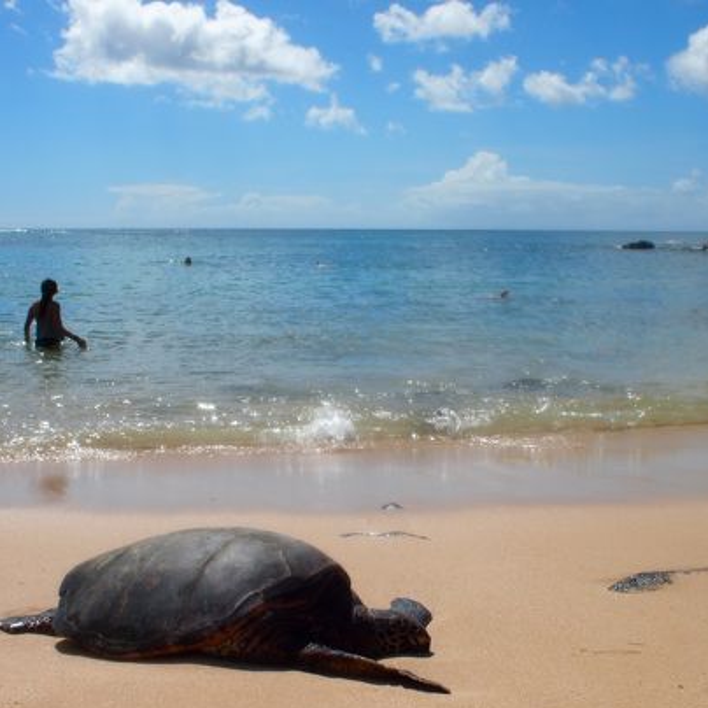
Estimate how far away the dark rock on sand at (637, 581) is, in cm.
530.9
